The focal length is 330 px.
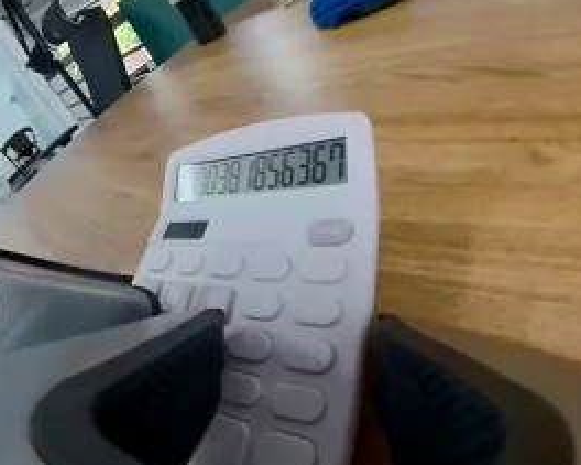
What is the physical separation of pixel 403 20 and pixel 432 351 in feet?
1.030

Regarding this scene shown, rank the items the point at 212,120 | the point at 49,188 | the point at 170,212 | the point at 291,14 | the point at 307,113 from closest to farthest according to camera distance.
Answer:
the point at 170,212 → the point at 307,113 → the point at 212,120 → the point at 49,188 → the point at 291,14

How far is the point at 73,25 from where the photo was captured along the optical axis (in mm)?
1027

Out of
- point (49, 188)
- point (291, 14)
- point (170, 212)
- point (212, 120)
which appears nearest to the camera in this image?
point (170, 212)

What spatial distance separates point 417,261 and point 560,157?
0.080 m

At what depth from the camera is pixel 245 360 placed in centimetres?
11.8

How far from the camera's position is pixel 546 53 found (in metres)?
0.156

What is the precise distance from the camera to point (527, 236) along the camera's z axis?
4.32 inches

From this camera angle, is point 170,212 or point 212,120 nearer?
point 170,212

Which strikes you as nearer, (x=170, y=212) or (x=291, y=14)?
(x=170, y=212)

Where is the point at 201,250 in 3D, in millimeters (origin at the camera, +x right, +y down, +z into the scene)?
(-39, 8, 145)

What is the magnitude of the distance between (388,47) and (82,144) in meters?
0.502

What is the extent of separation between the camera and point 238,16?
675mm

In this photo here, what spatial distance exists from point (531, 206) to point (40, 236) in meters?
0.415

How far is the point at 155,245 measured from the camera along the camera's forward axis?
0.539ft

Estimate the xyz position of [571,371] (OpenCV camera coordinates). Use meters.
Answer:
(0.081, 0.046, 0.081)

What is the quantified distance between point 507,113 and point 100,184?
0.369 m

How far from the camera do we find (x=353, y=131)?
12.2 centimetres

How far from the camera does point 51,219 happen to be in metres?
0.331

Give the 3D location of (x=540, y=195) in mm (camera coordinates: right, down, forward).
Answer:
(101, -11, 115)

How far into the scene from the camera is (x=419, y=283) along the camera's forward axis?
0.122m

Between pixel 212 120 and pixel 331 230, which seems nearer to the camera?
pixel 331 230

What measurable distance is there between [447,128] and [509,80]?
5.6cm
